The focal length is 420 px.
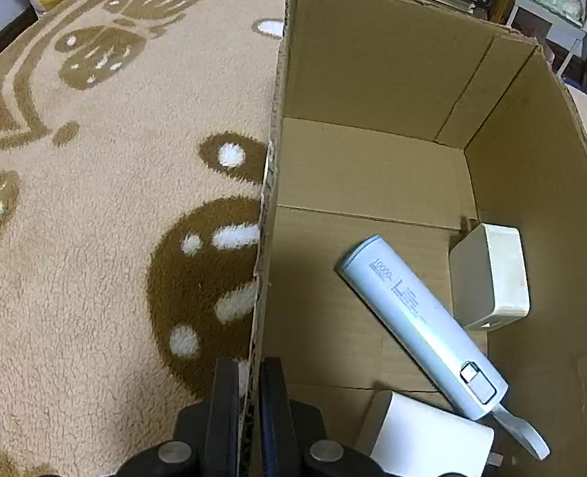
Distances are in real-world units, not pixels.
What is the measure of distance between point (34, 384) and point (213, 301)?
0.359ft

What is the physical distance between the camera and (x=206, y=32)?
325 mm

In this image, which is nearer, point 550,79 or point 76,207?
point 550,79

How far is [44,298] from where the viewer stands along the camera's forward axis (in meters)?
0.203

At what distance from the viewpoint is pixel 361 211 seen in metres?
0.243

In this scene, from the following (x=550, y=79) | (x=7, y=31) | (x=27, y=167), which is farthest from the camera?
(x=7, y=31)

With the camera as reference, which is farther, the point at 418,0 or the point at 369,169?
the point at 369,169

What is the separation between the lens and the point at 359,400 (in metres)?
0.195

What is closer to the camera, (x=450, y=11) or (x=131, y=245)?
(x=450, y=11)

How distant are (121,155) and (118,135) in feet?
0.066

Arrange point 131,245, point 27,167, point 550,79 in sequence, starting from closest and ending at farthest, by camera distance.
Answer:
point 550,79 < point 131,245 < point 27,167

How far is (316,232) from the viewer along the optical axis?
23.3cm

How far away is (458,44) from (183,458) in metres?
0.225

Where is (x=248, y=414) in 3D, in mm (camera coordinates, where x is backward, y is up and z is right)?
(-99, -45, -11)

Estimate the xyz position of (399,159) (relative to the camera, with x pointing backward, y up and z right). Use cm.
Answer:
(-26.3, 5.2, 7.0)

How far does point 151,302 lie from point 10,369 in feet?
0.303

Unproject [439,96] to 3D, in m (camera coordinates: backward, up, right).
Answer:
(-0.234, 0.087, 0.090)

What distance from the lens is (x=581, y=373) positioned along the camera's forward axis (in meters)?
0.141

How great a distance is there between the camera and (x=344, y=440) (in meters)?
0.185

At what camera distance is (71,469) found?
0.534 ft

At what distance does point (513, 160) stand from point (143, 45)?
0.985 feet

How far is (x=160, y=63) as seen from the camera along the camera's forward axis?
0.993ft

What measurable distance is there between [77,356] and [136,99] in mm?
189
